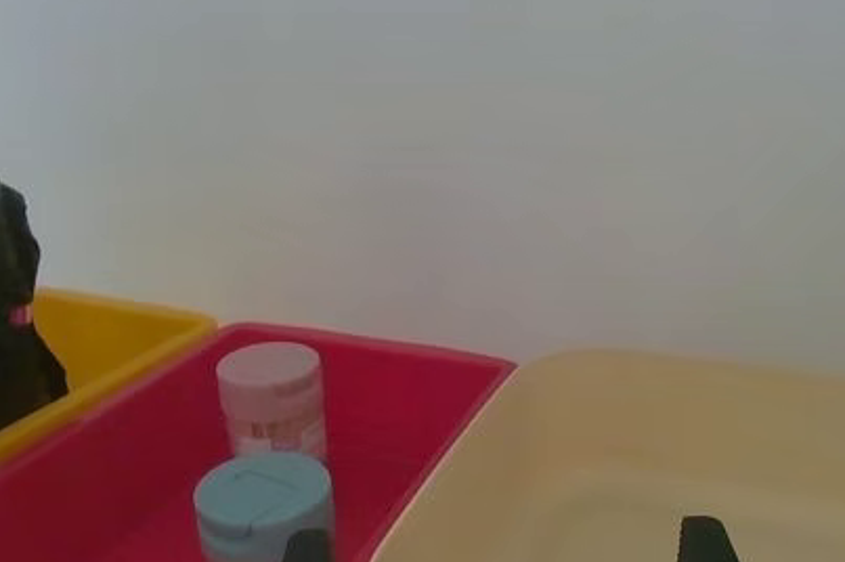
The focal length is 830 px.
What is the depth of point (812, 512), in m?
0.423
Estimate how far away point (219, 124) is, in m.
0.546
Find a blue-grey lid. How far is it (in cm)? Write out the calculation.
Pixel: (267, 495)
Endpoints: (197, 523), (331, 500)
Span in the image = sqrt((331 - 197)**2 + (523 - 500)**2) = 136 px
Physical span ~ 4.7 cm
Depth = focal length * physical span / span in the image = 830 * 4.7 / 136 = 28.7 cm
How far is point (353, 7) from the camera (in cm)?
48.3
